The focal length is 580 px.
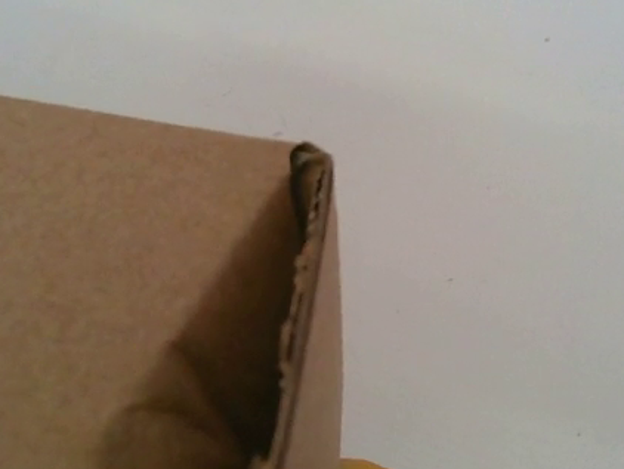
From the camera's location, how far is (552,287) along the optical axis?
0.935 feet

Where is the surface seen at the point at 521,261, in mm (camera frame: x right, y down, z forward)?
(106, 14, 290)

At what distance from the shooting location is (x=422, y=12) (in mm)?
354

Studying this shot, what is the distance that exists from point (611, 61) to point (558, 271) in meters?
0.14

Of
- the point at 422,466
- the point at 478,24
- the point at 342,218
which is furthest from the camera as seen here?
the point at 478,24

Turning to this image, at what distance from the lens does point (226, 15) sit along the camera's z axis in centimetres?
34.8

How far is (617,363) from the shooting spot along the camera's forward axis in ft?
0.89

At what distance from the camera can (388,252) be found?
290 millimetres

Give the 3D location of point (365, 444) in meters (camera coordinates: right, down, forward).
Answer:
(0.024, 0.094, 0.251)

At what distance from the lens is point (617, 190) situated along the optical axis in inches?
12.17

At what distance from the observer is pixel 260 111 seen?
32.1cm

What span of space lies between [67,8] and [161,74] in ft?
0.25

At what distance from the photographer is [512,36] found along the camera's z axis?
349 millimetres

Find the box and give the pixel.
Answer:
(62, 338)

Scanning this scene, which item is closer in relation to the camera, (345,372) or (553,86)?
(345,372)

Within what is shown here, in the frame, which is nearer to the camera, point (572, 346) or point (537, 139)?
point (572, 346)

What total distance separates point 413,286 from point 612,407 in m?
0.11

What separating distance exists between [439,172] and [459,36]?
9.4 cm
